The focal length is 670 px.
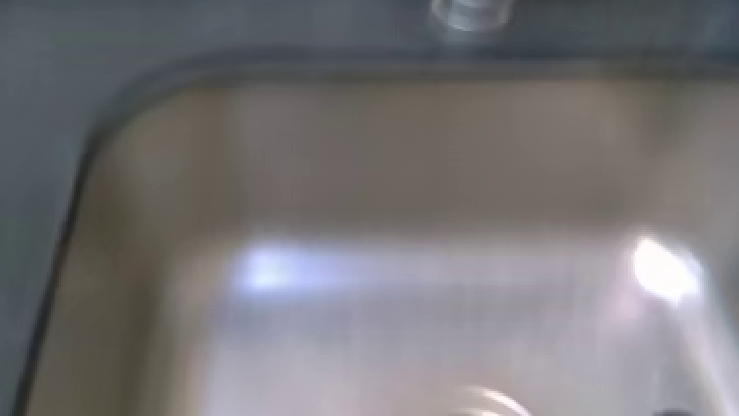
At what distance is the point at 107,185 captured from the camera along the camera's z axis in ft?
1.055

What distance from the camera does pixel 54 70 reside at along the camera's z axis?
345 millimetres

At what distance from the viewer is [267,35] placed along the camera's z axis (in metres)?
0.371

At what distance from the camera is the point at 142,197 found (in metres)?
0.328

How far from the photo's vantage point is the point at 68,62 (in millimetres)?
348

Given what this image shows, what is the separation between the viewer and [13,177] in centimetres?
30.5

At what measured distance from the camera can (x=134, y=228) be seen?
32.2 cm

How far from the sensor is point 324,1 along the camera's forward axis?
391 millimetres
